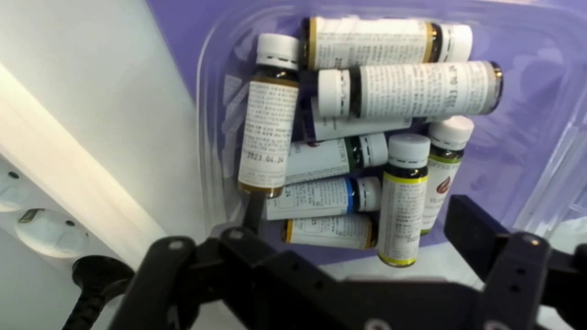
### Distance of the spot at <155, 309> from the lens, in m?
0.081m

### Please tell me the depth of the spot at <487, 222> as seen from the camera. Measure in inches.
5.1in

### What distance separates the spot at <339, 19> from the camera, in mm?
152mm

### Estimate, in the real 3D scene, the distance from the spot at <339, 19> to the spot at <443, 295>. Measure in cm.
12.0cm

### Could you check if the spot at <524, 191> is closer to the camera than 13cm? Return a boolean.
False

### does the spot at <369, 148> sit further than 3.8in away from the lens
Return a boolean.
True

